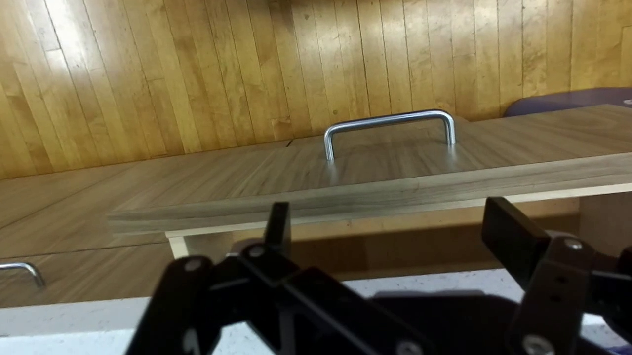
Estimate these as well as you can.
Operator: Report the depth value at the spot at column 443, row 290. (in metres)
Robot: Roughly 0.222 m from the viewpoint.
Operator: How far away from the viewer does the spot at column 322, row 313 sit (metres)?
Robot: Close to 0.083 m.
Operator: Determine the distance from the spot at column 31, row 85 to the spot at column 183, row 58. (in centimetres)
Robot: Around 50.1 cm, point to point.
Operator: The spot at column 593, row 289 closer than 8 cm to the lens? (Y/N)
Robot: N
